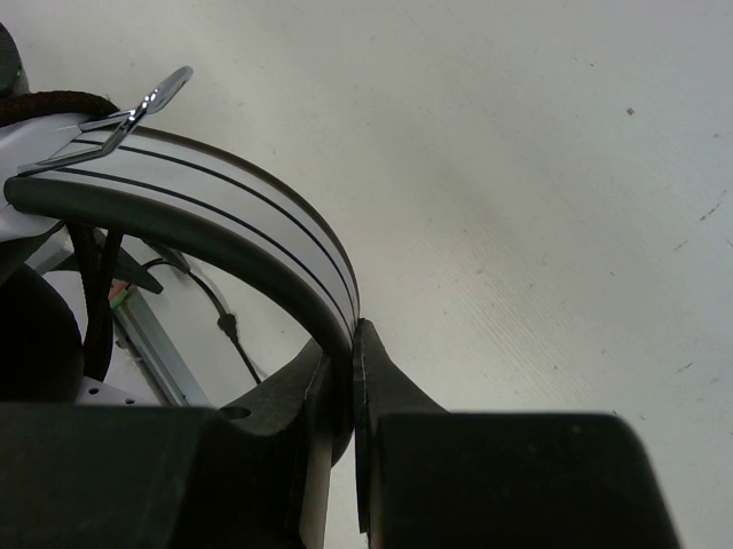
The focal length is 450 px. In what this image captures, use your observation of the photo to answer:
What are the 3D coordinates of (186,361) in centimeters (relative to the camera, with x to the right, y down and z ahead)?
(-18.2, 8.2, 45.1)

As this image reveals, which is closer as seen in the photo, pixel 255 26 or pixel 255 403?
pixel 255 403

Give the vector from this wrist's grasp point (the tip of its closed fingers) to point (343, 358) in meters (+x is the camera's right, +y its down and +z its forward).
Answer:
(0.001, 0.002, -0.042)

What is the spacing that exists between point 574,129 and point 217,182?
1.306 ft

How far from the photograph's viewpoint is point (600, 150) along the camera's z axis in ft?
1.318

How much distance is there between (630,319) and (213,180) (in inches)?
15.41

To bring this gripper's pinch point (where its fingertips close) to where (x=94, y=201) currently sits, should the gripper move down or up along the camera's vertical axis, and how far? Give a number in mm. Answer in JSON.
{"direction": "up", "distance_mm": 32}

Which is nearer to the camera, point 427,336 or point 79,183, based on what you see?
point 79,183

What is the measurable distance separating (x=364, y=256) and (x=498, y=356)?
15.3 cm

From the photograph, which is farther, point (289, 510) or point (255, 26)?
point (255, 26)

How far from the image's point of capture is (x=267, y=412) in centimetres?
7.3

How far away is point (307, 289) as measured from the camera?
4.01 inches

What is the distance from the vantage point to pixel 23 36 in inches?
20.66

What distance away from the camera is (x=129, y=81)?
1.619 feet

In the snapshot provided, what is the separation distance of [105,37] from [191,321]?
1.133 feet

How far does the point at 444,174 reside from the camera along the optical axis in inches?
16.69

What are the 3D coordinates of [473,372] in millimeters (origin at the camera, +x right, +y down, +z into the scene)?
(96, 82, 403)

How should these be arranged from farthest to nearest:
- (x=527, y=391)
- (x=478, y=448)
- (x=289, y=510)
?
(x=527, y=391) > (x=289, y=510) > (x=478, y=448)

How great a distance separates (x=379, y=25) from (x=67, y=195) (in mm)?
442

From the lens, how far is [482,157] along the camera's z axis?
0.419 metres

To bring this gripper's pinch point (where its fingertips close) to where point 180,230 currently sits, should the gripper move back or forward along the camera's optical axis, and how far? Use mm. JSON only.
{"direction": "back", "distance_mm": 62}

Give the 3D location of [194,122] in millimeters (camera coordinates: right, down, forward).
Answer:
(-184, -169, 475)

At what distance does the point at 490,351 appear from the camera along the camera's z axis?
0.402m

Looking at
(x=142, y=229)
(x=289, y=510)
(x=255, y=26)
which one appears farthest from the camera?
(x=255, y=26)

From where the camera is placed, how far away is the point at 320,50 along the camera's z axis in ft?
1.502

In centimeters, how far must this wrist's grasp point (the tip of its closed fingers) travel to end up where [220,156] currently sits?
6.9

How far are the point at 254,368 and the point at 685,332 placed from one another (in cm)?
38.7
